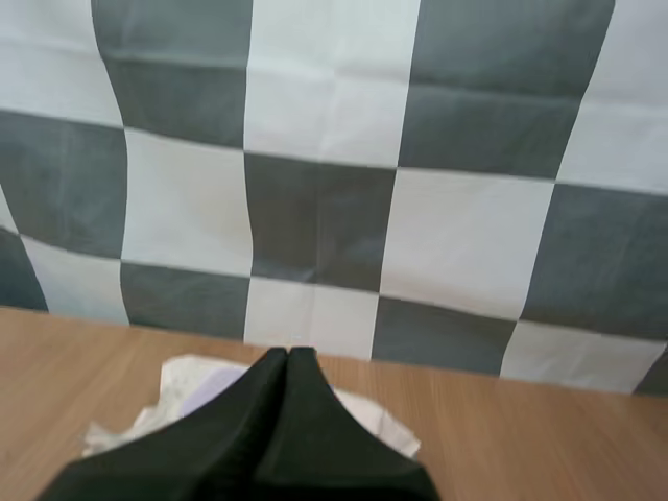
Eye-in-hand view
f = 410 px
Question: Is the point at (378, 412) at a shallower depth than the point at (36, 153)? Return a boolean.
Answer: True

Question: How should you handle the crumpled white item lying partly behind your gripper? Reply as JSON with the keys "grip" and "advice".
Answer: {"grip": "gentle", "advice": "Pinch a loose edge lightly and lift slowly so it does not tear or snag."}

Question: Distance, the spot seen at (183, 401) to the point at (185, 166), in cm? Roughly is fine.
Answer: 25

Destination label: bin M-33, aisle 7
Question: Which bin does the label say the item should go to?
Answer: Bin M-33

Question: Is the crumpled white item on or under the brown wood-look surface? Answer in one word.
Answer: On

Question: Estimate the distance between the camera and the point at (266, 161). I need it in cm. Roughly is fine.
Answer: 42

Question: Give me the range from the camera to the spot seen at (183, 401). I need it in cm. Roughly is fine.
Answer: 30

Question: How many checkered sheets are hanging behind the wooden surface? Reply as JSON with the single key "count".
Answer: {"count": 1}

